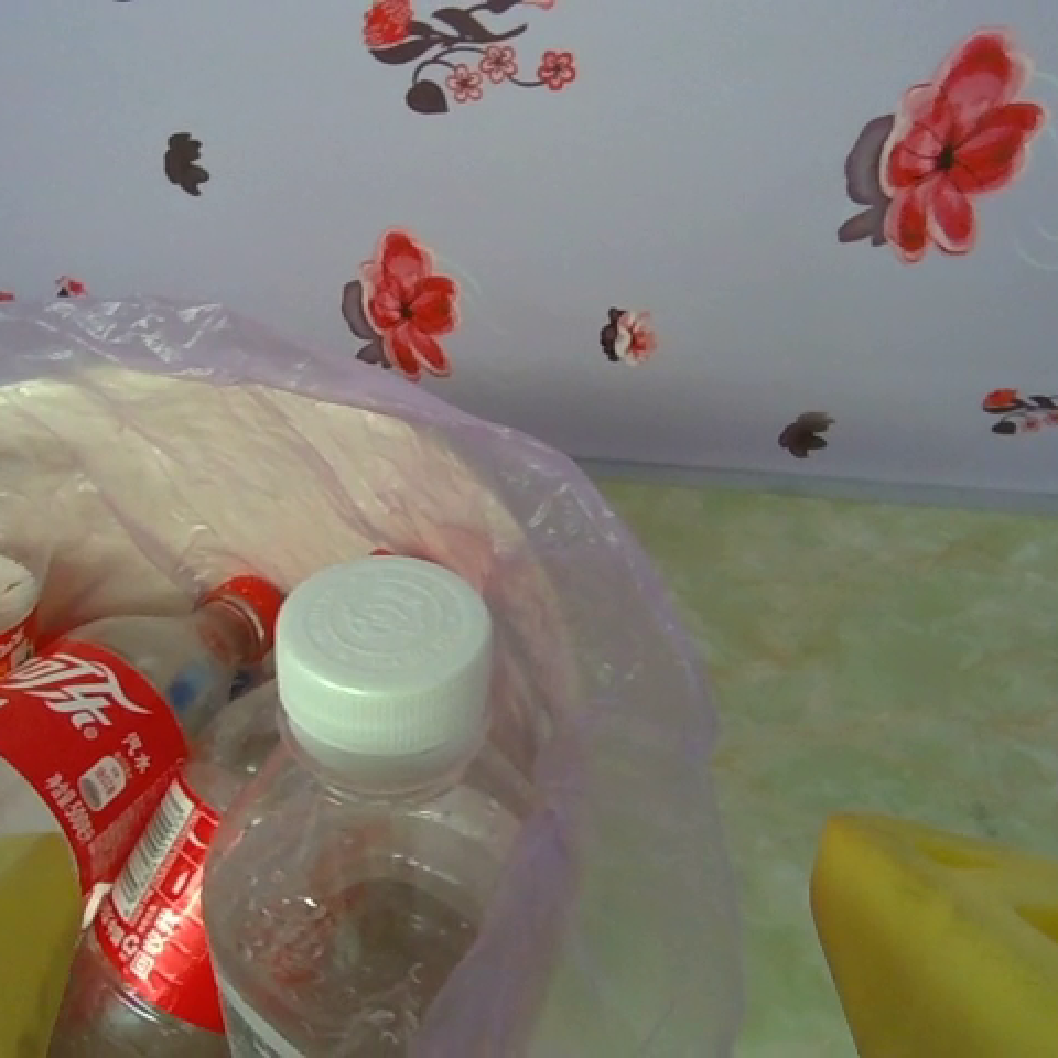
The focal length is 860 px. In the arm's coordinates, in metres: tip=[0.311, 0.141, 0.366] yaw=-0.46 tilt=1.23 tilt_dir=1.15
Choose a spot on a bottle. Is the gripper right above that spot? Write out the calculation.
Bottle: pixel (355, 860)
Where the gripper would land: (486, 1011)
Offset right in the image: about -0.019 m
Offset up in the image: about 0.020 m
Image right, in the arm's axes = (cos(yaw), sin(yaw)) = (cos(-0.46), sin(-0.46)) = (0.896, -0.444)
Image up, in the arm's axes = (-sin(yaw), cos(yaw)) = (0.444, 0.896)
Move = offset right * image right + offset up * image up = -0.019 * (0.896, -0.444) + 0.020 * (0.444, 0.896) = (-0.008, 0.026) m
New position = tip + move = (0.311, 0.141) + (-0.008, 0.026) = (0.303, 0.167) m
Length of the move = sqrt((-0.008)^2 + 0.026^2) = 0.027 m
Lined up (within 0.02 m)? 0.027 >= 0.02, so no
